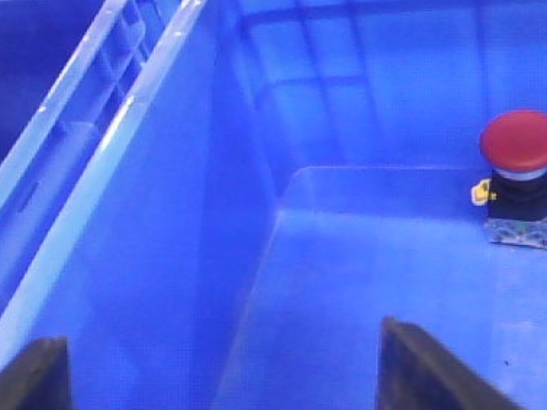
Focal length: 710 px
Report fingertip-to-red button at pixel (521, 178) range.
[1] 55.7 cm
[2] 12.8 cm
[3] 26.7 cm
[4] 116.3 cm
Answer:
3
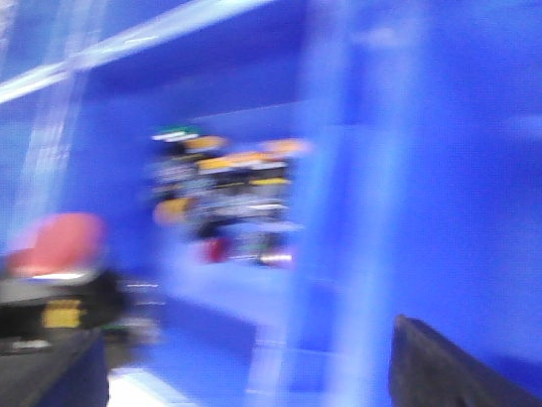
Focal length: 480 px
Report fingertip-to-red button at pixel (58, 244) range.
[1] 20.2 cm
[2] 14.0 cm
Answer:
2
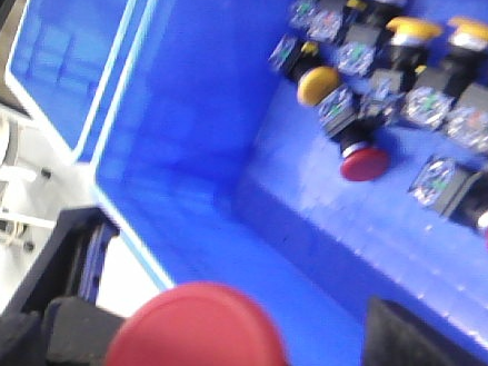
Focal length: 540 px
Report fingertip-to-box at pixel (207, 110) range.
[1] 19.3 cm
[2] 42.1 cm
Answer:
2
